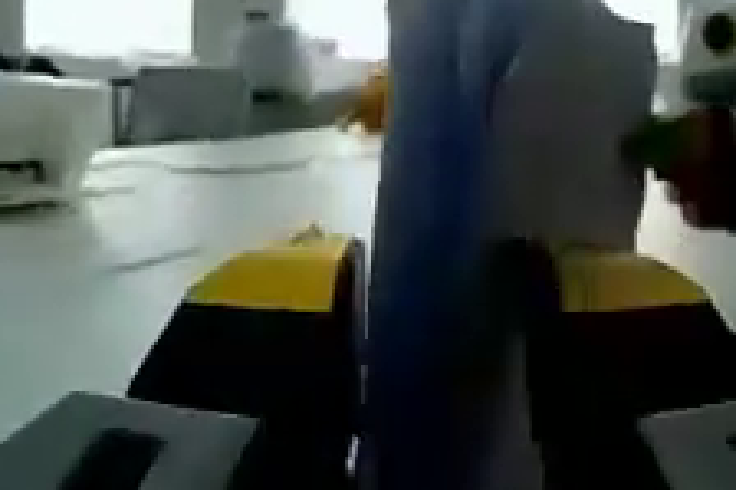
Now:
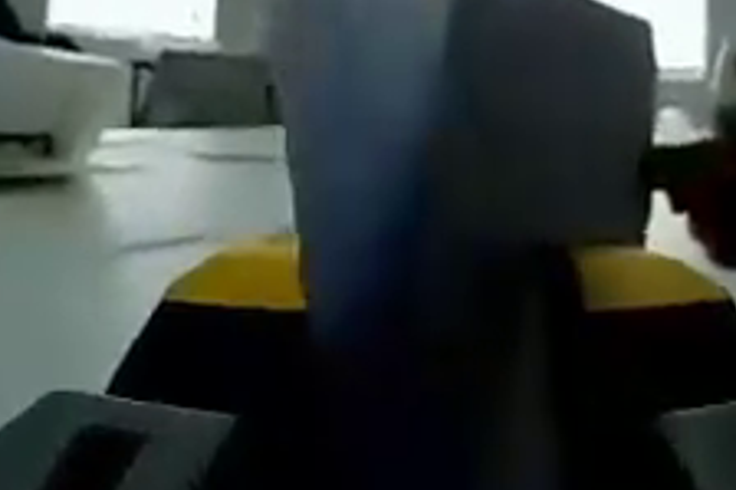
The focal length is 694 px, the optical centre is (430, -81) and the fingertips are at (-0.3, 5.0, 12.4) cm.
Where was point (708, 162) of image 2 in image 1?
[686, 134]
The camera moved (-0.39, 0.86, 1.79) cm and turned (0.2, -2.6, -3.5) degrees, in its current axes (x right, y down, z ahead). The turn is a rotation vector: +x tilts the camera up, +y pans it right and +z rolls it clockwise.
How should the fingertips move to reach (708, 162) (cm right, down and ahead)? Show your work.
In image 1: (686, 134)
Lens distortion: too large to triangulate
Depth by eye ≈ 31.2 cm
Right of the camera ≈ 13.9 cm
Down from the camera ≈ 12.1 cm
Offset = (right, down, depth) - fingertips = (13.9, 12.1, 31.2) - (-0.3, 5.0, 12.4) = (14.2, 7.1, 18.8) cm
Between the fingers? no
